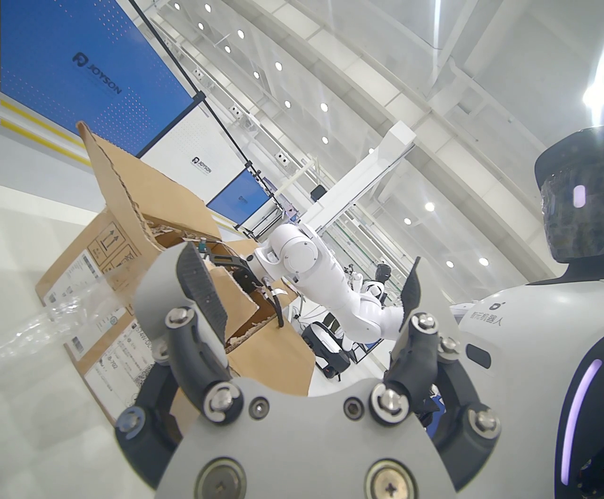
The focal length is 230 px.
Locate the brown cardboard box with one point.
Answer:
(160, 192)

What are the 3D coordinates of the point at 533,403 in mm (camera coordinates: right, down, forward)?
(259, 175, 229)

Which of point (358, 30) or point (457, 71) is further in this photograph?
point (358, 30)

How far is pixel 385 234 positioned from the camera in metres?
7.100

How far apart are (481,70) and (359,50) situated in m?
2.517

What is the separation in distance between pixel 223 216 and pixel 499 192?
5406mm

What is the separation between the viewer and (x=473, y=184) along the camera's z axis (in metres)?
4.358

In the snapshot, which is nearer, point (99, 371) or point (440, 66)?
point (99, 371)

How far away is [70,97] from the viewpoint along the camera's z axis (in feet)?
4.921

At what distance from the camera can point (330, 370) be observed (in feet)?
9.353

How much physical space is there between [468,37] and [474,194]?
2.703 meters

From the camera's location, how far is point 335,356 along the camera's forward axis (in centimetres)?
280.7

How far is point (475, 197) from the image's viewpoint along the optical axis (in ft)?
14.618

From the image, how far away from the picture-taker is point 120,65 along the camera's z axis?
1559 millimetres

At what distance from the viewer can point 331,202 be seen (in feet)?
18.199

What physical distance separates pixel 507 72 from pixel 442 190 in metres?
2.436

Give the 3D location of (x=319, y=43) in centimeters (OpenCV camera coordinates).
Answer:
(28.0, -463.9, 485.2)

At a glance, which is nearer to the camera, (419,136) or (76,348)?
(76,348)

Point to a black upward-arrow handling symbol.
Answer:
(108,243)
